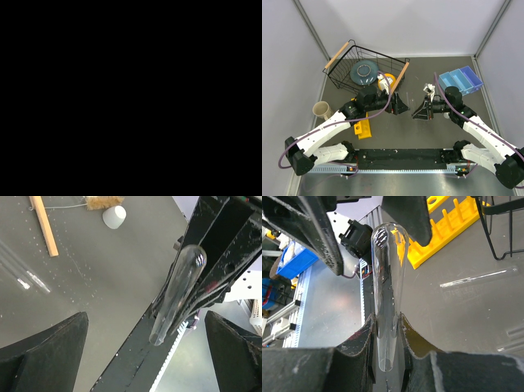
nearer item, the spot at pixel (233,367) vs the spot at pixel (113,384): the spot at pixel (233,367)
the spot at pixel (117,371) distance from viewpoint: 41.7 cm
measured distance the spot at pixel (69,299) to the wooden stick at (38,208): 16.3 cm
